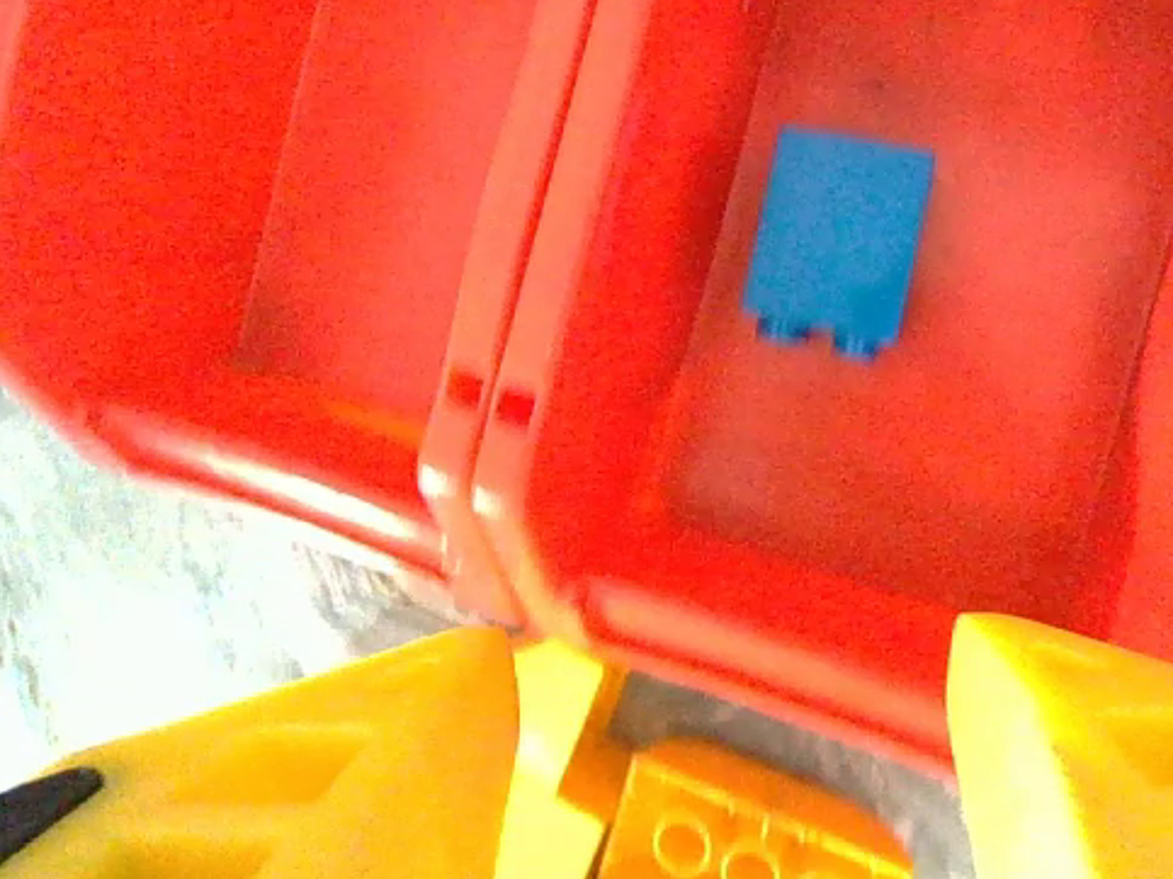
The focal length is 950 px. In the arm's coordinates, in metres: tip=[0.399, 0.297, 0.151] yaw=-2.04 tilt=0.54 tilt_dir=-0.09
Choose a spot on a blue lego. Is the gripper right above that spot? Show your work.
Blue lego: at (841, 236)
Spot straight below the gripper: (851, 493)
Offset right in the picture ≈ 0.003 m
Offset up in the picture ≈ 0.055 m
Picture right, in the arm's axes = (cos(yaw), sin(yaw)) = (cos(-2.04), sin(-2.04)) = (-0.452, -0.892)
Picture up, in the arm's axes = (-sin(yaw), cos(yaw)) = (0.892, -0.452)
Move = offset right × picture right + offset up × picture up = 0.003 × (-0.452, -0.892) + 0.055 × (0.892, -0.452) = (0.048, -0.028) m
Goal = tip + move = (0.399, 0.297) + (0.048, -0.028) = (0.447, 0.269) m
Distance to move = √(0.048² + (-0.028)²) = 0.056 m
Lined up (within 0.02 m)? 0.056 ≥ 0.02, so no
